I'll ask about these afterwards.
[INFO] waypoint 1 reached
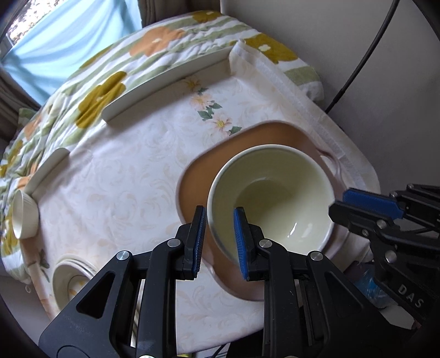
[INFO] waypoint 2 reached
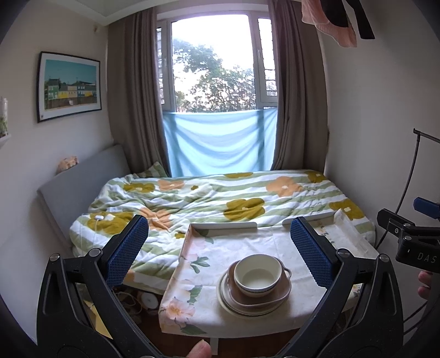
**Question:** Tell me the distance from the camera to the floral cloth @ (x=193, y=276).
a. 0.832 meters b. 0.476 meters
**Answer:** b

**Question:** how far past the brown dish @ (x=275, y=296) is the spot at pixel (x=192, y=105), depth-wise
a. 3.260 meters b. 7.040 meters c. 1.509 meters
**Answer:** c

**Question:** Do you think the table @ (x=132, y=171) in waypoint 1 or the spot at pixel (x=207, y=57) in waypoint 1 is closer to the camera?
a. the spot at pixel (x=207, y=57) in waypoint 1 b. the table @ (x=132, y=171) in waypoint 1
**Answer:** b

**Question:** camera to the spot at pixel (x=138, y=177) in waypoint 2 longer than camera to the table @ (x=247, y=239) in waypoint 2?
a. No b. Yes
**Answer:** b

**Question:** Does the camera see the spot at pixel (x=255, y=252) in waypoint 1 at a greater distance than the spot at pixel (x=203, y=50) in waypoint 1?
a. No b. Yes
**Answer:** a

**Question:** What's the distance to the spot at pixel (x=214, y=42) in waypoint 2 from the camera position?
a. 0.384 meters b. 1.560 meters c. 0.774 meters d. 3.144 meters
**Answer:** b

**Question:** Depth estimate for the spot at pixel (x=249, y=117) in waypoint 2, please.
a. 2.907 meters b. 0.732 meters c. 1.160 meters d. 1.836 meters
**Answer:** d

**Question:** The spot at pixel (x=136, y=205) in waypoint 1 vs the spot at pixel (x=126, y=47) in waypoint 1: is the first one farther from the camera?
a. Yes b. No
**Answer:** b

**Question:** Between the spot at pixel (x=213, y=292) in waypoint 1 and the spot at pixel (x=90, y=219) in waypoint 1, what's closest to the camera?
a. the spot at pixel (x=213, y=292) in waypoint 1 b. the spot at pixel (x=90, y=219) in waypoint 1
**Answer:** a

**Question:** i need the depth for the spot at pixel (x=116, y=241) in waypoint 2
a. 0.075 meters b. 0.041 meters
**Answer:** a

